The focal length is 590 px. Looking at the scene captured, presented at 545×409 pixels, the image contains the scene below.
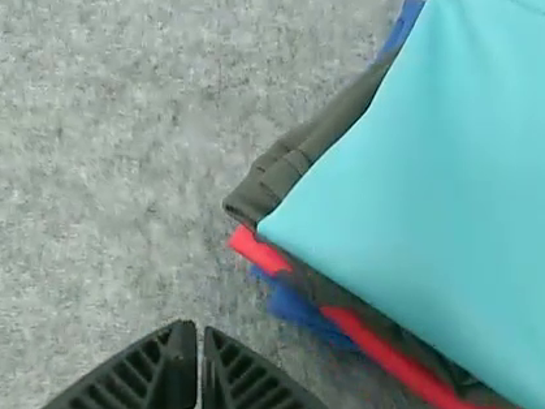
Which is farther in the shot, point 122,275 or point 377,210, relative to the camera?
point 122,275

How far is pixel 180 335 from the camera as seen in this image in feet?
0.406

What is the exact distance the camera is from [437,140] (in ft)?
0.639

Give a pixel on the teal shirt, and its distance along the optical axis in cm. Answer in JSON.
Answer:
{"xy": [485, 190], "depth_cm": 18.9}

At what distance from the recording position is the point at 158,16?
0.290m

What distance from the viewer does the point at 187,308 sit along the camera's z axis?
243mm

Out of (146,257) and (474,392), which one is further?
(146,257)

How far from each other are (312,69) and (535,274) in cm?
14.3

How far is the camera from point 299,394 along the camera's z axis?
0.104m

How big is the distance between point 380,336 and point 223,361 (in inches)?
4.11

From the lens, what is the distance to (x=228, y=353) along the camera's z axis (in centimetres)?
12.0

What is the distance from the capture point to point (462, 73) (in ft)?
0.666

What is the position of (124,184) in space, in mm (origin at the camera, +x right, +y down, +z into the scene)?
(-66, -9, 257)

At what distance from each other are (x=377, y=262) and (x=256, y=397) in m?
0.085

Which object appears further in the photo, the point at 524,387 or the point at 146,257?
the point at 146,257

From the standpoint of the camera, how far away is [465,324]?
0.177 meters

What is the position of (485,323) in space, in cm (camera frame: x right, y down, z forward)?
(6.1, 3.5, 17.5)

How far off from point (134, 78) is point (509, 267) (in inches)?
7.14
